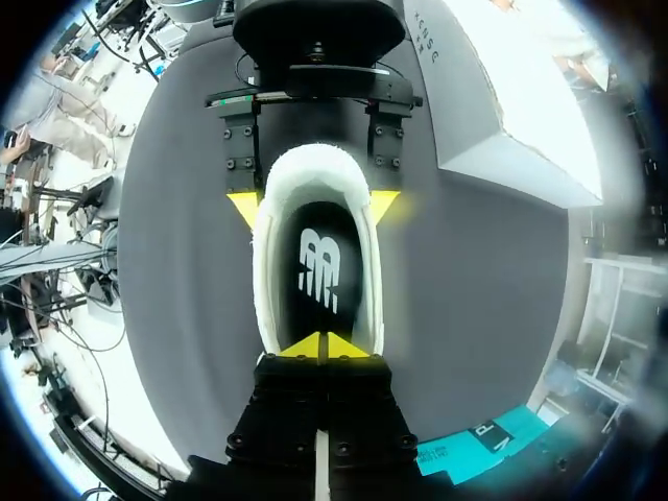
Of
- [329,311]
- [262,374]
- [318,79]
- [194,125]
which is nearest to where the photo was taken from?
[262,374]

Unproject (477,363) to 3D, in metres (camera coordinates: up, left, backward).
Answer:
(-0.142, -0.193, -0.207)

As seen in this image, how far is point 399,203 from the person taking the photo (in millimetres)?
196

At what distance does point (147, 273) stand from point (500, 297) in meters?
0.424

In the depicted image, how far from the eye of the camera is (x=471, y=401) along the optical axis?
0.211 m

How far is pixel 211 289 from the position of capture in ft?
0.650

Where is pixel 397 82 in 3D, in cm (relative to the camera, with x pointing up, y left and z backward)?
(9.9, -4.1, -9.6)

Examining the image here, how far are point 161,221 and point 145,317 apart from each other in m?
0.125

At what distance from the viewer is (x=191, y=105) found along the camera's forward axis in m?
0.186

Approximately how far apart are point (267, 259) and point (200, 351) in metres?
0.177

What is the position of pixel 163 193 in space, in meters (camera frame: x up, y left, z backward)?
(0.067, 0.185, -0.192)

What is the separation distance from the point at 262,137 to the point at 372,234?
158 millimetres

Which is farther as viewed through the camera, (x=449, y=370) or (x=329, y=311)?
(x=449, y=370)

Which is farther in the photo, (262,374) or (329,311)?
(329,311)

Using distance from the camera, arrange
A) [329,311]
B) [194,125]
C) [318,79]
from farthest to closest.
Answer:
1. [194,125]
2. [329,311]
3. [318,79]

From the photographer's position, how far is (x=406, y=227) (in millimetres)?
197

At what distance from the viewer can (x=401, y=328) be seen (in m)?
0.202

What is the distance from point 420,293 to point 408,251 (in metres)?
0.044

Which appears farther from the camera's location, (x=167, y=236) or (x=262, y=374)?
(x=167, y=236)

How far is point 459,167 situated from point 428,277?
0.385 ft

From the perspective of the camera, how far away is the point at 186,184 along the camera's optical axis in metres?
0.192

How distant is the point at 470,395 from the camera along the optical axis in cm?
21.0

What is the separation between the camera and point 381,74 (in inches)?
3.67
